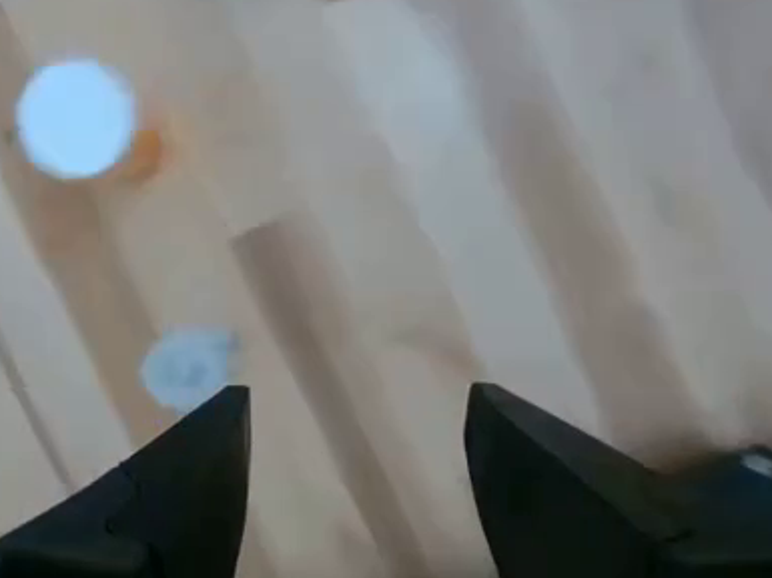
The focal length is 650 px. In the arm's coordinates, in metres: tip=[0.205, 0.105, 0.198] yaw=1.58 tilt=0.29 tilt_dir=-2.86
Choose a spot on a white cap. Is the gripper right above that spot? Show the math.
White cap: at (75, 111)
Where the gripper would land: (352, 304)
Gap right in the image ≈ -0.108 m
Gap up in the image ≈ 0.081 m
Image right, in the arm's axes = (cos(yaw), sin(yaw)) = (cos(1.58), sin(1.58)) = (-0.009, 1.000)
Image up, in the arm's axes = (-sin(yaw), cos(yaw)) = (-1.000, -0.009)
Move = gap right × image right + gap up × image up = -0.108 × (-0.009, 1.000) + 0.081 × (-1.000, -0.009) = (-0.080, -0.109) m
Target = tip + move = (0.205, 0.105) + (-0.080, -0.109) = (0.125, -0.004) m
Distance to move = √((-0.080)² + (-0.109)²) = 0.135 m
Lined up (within 0.02 m)? 0.135 ≥ 0.02, so no
